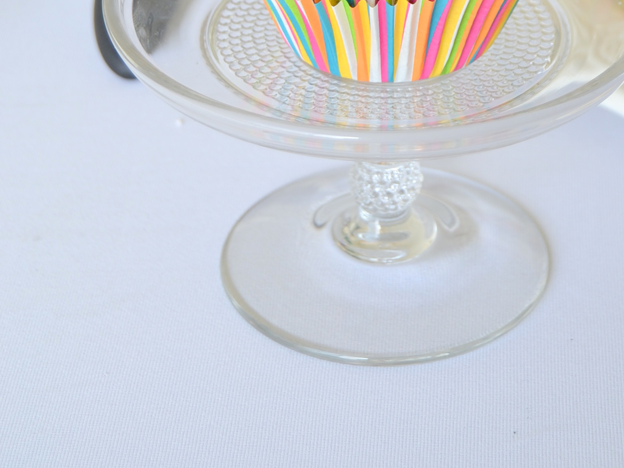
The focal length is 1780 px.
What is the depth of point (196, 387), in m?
0.427
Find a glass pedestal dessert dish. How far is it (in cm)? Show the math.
Position in the image: (385, 200)
Edge pixels: (132, 69), (603, 98)
Size in the image = sqrt((603 - 132)^2 + (98 - 69)^2) = 472 px
Physical size: about 11.8 cm
Depth = focal length * physical size / size in the image = 1780 * 11.8 / 472 = 44.5 cm
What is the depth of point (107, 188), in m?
0.486
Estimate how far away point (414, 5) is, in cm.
43.0
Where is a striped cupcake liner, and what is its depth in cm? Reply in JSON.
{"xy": [398, 10], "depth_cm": 43.0}
